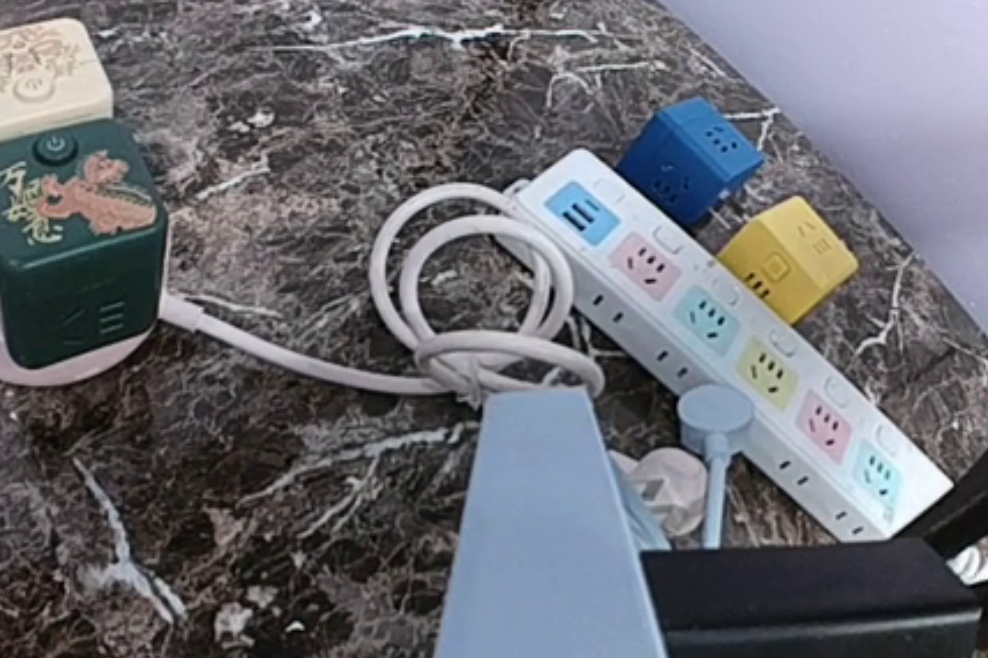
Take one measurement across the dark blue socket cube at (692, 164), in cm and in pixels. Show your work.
True span: about 6.1 cm
Opposite edges: (649, 125), (728, 196)
Span in pixels = sqrt((728 - 649)^2 + (196 - 125)^2) = 106 px
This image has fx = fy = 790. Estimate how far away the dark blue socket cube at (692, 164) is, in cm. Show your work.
Depth = focal length * true span / span in pixels = 790 * 6.1 / 106 = 45.5 cm
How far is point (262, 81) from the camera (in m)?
0.39
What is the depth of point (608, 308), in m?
0.39
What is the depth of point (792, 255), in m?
0.42
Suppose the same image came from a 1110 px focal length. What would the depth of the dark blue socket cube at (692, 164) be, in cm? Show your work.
Depth = focal length * true span / span in pixels = 1110 * 6.1 / 106 = 63.9 cm
